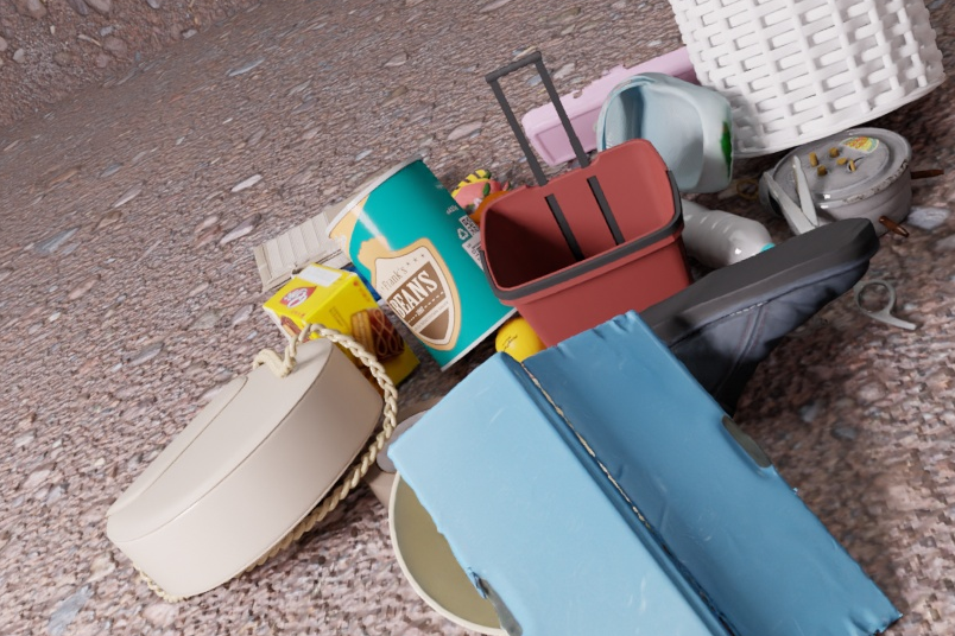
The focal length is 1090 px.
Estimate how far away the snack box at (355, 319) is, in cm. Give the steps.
Edges: (268, 299), (419, 364)
True span ≈ 13.9 cm
Span in the image = √((419 − 268)² + (364 − 299)²) = 164 px
Distance from the camera = focal length × true span ÷ span in the image = 1090 × 13.9 ÷ 164 = 92.4 cm
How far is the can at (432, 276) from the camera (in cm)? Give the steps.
Edges: (365, 184), (489, 336)
True span ≈ 15.8 cm
Span in the image = √((489 − 365)² + (336 − 184)²) = 196 px
Distance from the camera = focal length × true span ÷ span in the image = 1090 × 15.8 ÷ 196 = 87.9 cm
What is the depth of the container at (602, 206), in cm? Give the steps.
Edges: (542, 56), (542, 341)
True span ≈ 20.4 cm
Span in the image = 341 − 56 = 285 px
Distance from the camera = focal length × true span ÷ span in the image = 1090 × 20.4 ÷ 285 = 78.0 cm
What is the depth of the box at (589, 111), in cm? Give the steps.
Edges: (531, 145), (692, 64)
True span ≈ 18.6 cm
Span in the image = √((692 − 531)² + (145 − 64)²) = 180 px
Distance from the camera = focal length × true span ÷ span in the image = 1090 × 18.6 ÷ 180 = 112.6 cm
